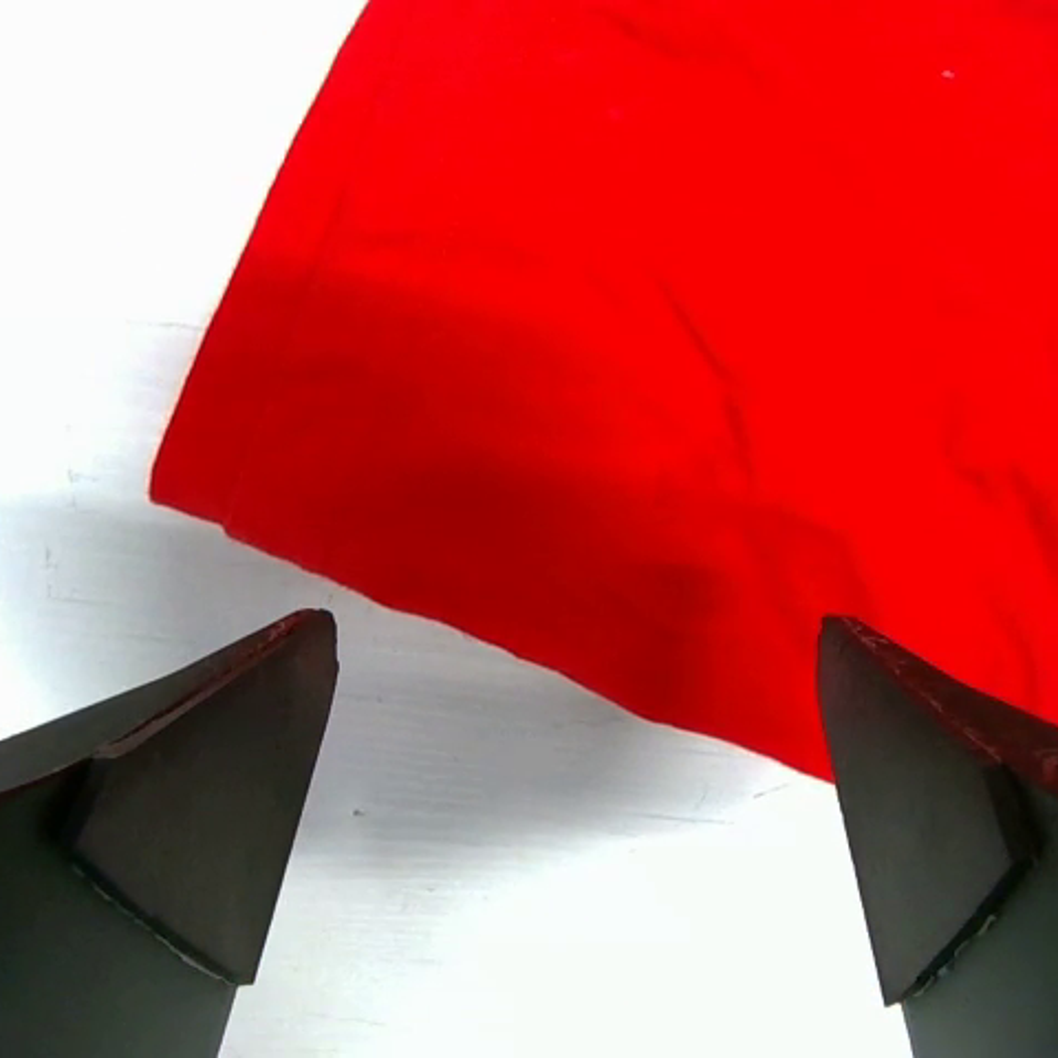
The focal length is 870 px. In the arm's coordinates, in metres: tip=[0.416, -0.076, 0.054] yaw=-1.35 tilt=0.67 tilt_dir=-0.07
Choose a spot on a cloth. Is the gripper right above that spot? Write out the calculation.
Cloth: at (655, 336)
Where the gripper would land: (537, 568)
Gap right in the picture ≈ 0.026 m
Gap up in the picture ≈ 0.049 m
Picture right, in the arm's axes = (cos(yaw), sin(yaw)) = (cos(-1.35), sin(-1.35)) = (0.219, -0.976)
Picture up, in the arm's axes = (-sin(yaw), cos(yaw)) = (0.976, 0.219)
Move = gap right · picture right + gap up · picture up = 0.026 · (0.219, -0.976) + 0.049 · (0.976, 0.219) = (0.054, -0.015) m
Goal = tip + move = (0.416, -0.076) + (0.054, -0.015) = (0.470, -0.091) m
Length of the move = √(0.054² + (-0.015)²) = 0.056 m
Lined up (within 0.02 m)? 0.056 ≥ 0.02, so no
